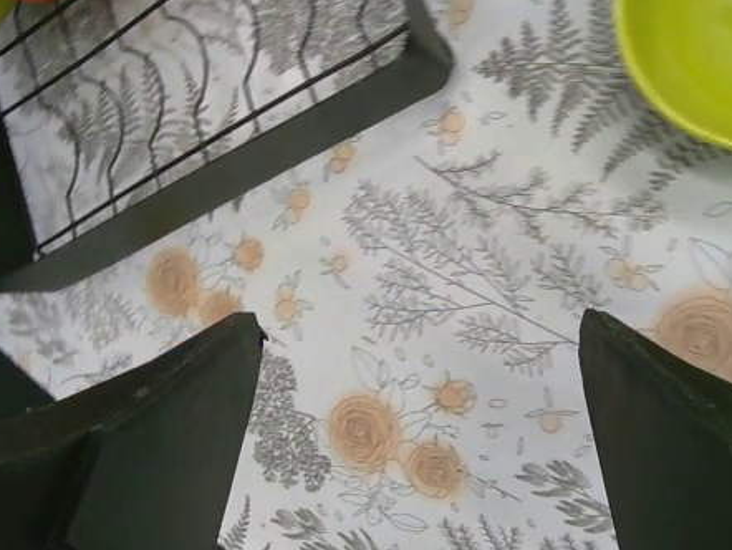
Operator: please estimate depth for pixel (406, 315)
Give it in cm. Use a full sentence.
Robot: In this image, the depth of pixel (406, 315) is roughly 32.8 centimetres.
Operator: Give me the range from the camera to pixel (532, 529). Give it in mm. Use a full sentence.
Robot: From the viewpoint of this photo, pixel (532, 529) is 302 millimetres away.
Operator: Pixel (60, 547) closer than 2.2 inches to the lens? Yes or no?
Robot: no
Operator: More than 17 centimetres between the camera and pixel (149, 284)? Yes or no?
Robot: yes
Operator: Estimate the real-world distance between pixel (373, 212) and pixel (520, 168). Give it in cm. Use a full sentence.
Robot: Taking depth into account, pixel (373, 212) and pixel (520, 168) are 8.0 centimetres apart.
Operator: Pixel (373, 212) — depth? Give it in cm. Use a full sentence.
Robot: The camera is separated from pixel (373, 212) by 33.5 centimetres.
